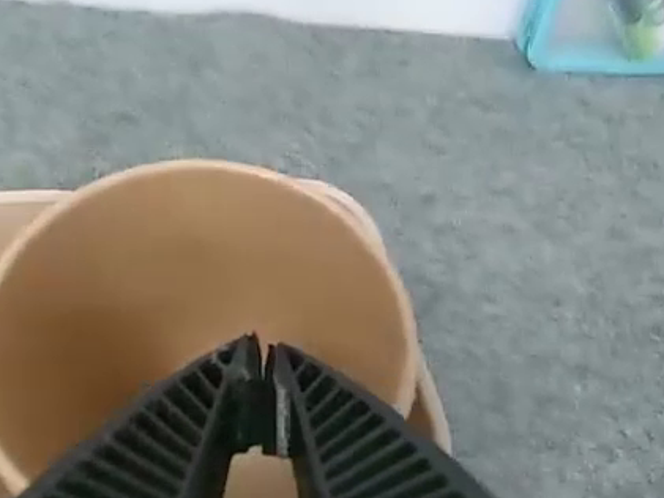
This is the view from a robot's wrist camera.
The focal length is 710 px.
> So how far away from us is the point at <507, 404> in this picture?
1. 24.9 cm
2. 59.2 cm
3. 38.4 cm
3. 38.4 cm
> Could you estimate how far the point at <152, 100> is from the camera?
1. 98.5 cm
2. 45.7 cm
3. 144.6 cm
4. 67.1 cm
2. 45.7 cm
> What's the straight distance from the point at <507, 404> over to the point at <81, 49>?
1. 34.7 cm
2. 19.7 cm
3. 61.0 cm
1. 34.7 cm
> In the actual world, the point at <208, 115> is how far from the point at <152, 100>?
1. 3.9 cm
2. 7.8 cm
1. 3.9 cm
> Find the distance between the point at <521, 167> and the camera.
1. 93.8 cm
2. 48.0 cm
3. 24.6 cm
2. 48.0 cm
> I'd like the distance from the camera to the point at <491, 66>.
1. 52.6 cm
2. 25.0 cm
1. 52.6 cm
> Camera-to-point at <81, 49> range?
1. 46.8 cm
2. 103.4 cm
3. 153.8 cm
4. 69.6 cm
1. 46.8 cm
